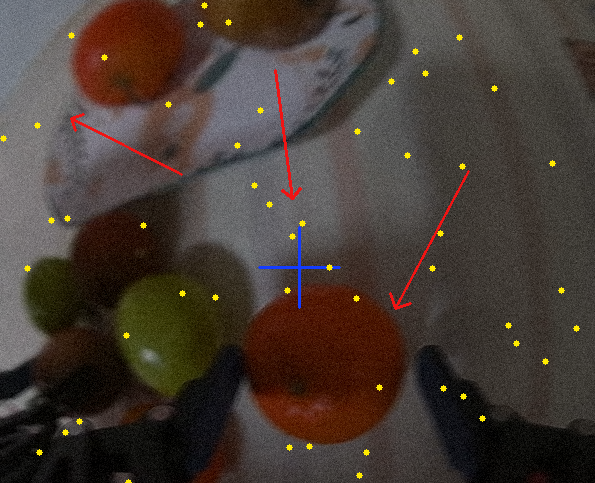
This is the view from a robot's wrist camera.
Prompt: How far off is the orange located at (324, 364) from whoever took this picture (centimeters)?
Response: ~9.3 centimeters

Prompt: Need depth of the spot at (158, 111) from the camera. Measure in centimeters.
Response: ~18.5 centimeters

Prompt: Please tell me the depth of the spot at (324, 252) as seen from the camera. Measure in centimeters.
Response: ~14.3 centimeters

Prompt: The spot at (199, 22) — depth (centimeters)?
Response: ~17.9 centimeters

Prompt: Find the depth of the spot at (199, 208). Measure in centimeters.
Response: ~17.0 centimeters

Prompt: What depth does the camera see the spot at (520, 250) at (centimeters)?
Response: ~11.2 centimeters

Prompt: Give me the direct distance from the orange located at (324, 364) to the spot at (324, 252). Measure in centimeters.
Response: ~6.0 centimeters

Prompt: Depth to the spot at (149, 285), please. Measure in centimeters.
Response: ~12.9 centimeters

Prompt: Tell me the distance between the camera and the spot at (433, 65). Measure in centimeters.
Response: ~13.3 centimeters

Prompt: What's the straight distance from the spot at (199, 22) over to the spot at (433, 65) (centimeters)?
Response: ~16.2 centimeters

